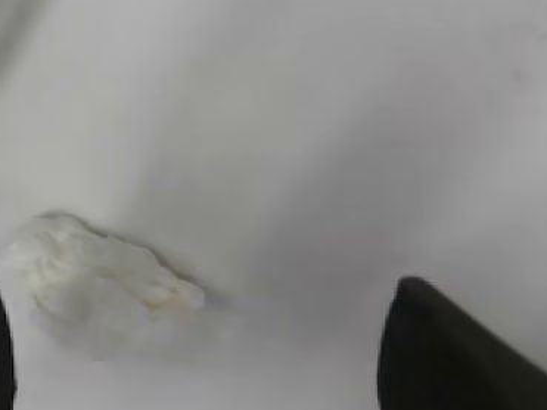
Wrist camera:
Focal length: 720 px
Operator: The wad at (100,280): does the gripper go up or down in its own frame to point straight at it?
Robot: Down.
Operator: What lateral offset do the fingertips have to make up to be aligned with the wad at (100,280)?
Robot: Left 3 cm.
